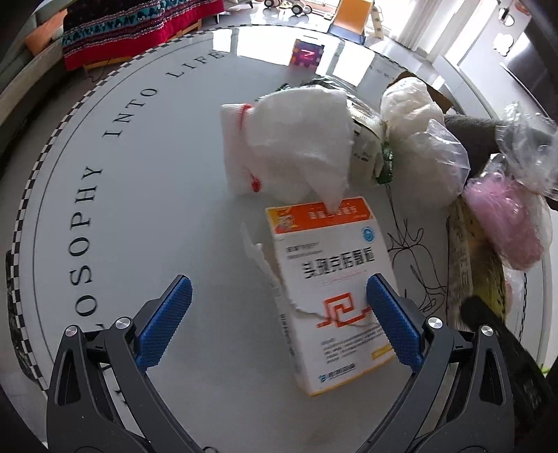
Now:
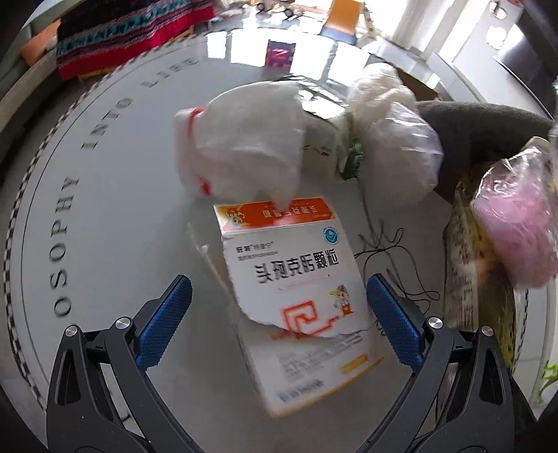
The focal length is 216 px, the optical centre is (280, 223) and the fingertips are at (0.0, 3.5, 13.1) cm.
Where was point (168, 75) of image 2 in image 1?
[194, 67]
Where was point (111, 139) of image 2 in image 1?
[135, 130]
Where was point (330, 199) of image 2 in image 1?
[367, 200]
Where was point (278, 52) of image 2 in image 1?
[306, 53]
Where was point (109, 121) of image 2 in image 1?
[133, 110]
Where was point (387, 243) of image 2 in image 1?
[410, 241]
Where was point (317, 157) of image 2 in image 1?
[357, 162]
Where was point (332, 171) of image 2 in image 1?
[370, 176]
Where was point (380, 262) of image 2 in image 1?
[404, 258]
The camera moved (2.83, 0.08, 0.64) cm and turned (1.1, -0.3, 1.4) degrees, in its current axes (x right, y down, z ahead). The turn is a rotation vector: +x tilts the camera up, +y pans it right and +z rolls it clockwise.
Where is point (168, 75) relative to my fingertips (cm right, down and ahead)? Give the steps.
Match in image 1: (194, 67)
Lens distortion: too large to triangulate
Depth ≈ 18.5 cm
Right of the camera ≈ -13.3 cm
Down from the camera ≈ -17.7 cm
Offset = (right, down, depth) - fingertips = (-13.3, -17.7, 18.5) - (0.0, 3.5, 13.1) = (-13.3, -21.2, 5.4) cm
Between the fingers? no
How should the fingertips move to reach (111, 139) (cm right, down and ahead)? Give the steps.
Match in image 1: (135, 130)
Lens distortion: too large to triangulate
Depth ≈ 13.9 cm
Right of the camera ≈ -15.4 cm
Down from the camera ≈ -7.6 cm
Offset = (right, down, depth) - fingertips = (-15.4, -7.6, 13.9) - (0.0, 3.5, 13.1) = (-15.4, -11.1, 0.8) cm
Between the fingers? no
